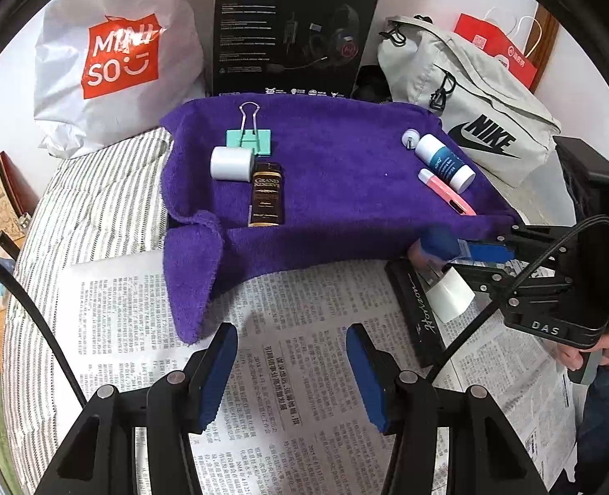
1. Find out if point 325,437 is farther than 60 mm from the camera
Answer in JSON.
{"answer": true}
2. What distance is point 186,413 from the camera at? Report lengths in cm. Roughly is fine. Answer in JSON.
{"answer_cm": 6}
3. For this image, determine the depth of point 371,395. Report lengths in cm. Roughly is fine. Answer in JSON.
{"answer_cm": 8}
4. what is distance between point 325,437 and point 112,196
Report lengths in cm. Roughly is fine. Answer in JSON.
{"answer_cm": 26}
